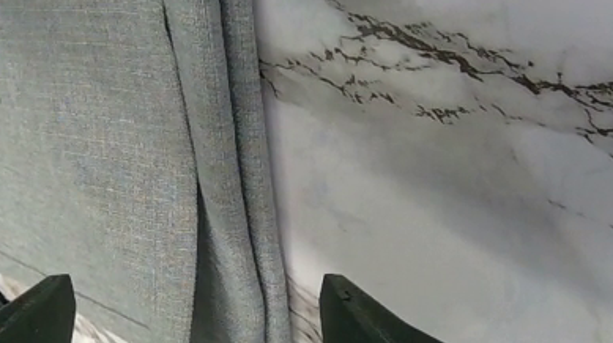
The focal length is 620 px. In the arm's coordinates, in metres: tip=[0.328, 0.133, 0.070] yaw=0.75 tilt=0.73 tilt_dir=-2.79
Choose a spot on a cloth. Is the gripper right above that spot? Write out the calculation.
Cloth: at (63, 27)
Spot straight below the gripper: (319, 188)
Error right in the image ≈ -0.106 m
Error up in the image ≈ 0.029 m
Image right, in the arm's axes = (cos(yaw), sin(yaw)) = (cos(0.75), sin(0.75)) = (0.732, 0.682)
Image up, in the arm's axes = (-sin(yaw), cos(yaw)) = (-0.682, 0.732)
Move = error right × image right + error up × image up = -0.106 × (0.732, 0.682) + 0.029 × (-0.682, 0.732) = (-0.097, -0.051) m
Goal = tip + move = (0.328, 0.133) + (-0.097, -0.051) = (0.231, 0.082) m
Distance to move = √((-0.097)² + (-0.051)²) = 0.110 m
Lined up (within 0.02 m)? 0.110 ≥ 0.02, so no
